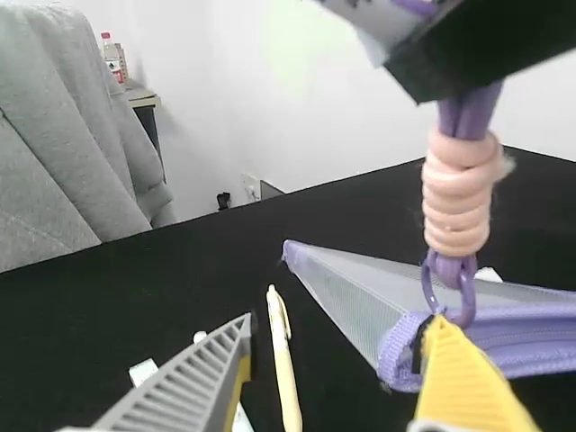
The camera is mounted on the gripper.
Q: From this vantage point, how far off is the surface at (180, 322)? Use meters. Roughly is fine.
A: 0.31 m
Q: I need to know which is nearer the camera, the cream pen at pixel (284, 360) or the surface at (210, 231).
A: The cream pen at pixel (284, 360)
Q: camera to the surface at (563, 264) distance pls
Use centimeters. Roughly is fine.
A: 36 cm
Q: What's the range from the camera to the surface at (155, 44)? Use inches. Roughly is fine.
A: 52 in
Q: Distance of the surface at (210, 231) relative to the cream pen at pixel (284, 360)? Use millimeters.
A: 188 mm
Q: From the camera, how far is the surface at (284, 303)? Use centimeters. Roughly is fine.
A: 33 cm
